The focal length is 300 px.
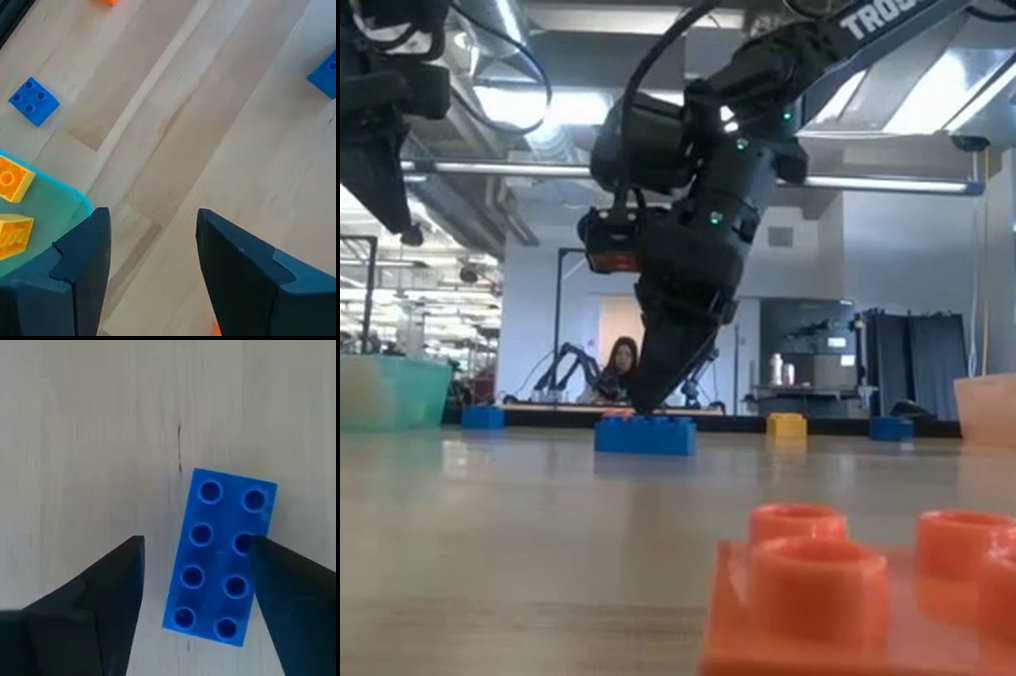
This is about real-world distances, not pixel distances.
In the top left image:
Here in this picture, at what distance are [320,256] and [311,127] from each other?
0.385 feet

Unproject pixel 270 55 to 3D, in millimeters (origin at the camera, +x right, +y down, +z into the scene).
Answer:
(98, -110, 311)

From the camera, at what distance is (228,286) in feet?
0.268

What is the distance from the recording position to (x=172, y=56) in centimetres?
30.6

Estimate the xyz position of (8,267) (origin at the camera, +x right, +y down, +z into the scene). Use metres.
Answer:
(-0.151, 0.094, 0.266)

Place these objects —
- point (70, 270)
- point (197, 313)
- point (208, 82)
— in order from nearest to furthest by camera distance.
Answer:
point (70, 270) < point (197, 313) < point (208, 82)

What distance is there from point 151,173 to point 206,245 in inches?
7.66

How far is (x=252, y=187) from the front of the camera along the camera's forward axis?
0.291 metres

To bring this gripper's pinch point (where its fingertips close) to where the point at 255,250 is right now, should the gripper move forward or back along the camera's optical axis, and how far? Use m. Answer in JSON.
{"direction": "back", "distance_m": 0.033}

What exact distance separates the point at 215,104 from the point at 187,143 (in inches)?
1.86

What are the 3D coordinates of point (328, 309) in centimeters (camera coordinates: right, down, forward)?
(2.4, 2.2, 4.9)

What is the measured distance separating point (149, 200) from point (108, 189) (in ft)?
0.131

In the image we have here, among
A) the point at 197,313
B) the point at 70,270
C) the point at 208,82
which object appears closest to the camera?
the point at 70,270

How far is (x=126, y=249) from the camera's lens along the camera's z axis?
0.905 feet

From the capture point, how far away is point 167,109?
29.8 cm

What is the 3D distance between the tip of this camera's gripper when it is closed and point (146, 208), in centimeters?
17.5

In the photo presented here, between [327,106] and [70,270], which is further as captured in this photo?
[327,106]

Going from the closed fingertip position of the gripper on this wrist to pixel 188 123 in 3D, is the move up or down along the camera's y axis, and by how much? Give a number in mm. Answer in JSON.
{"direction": "up", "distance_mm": 63}

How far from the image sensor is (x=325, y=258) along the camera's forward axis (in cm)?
28.5

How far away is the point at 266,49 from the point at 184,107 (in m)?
0.100

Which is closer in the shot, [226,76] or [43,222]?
[43,222]

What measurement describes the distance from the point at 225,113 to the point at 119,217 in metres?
0.142

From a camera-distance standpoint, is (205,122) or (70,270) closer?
(70,270)

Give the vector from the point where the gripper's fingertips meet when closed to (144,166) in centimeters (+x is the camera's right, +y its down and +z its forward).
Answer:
(-1.8, -2.1, 17.9)

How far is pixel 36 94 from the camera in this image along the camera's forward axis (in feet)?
0.880

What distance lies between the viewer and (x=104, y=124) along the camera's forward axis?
0.958ft

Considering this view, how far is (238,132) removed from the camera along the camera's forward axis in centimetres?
29.8
